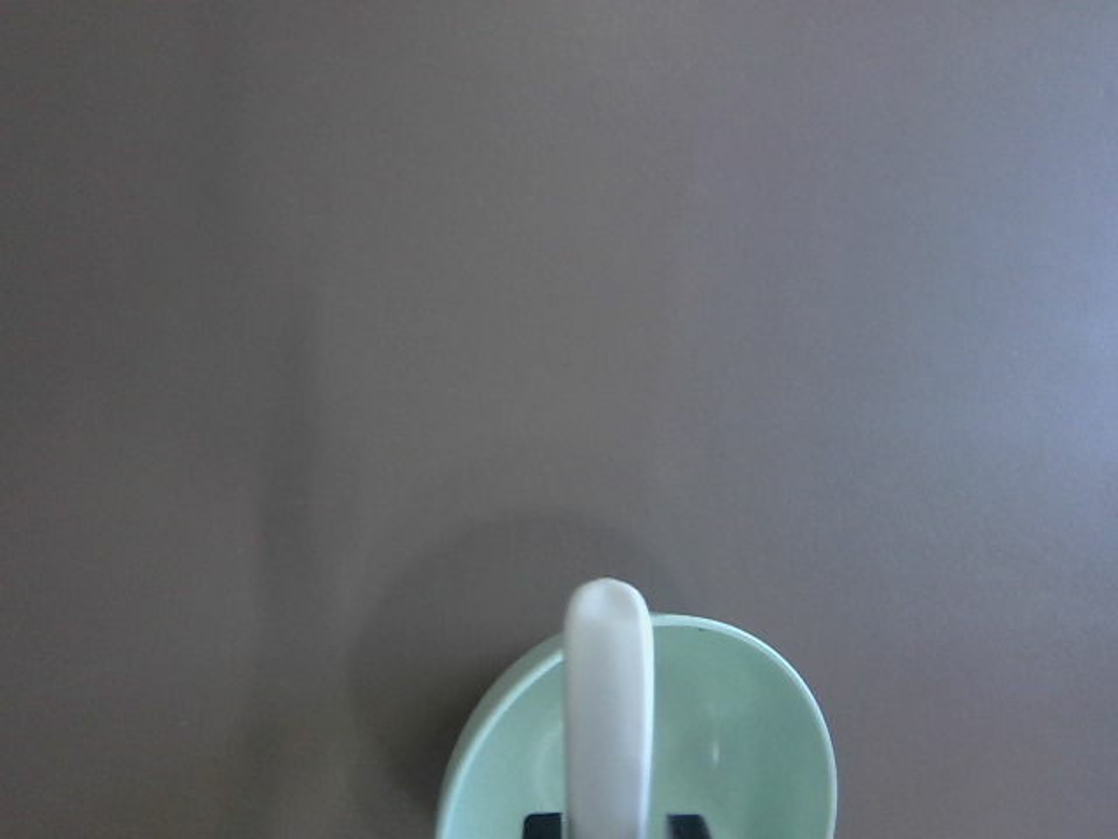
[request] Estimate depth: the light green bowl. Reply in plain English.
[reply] The light green bowl is at a depth of 30.1 cm.
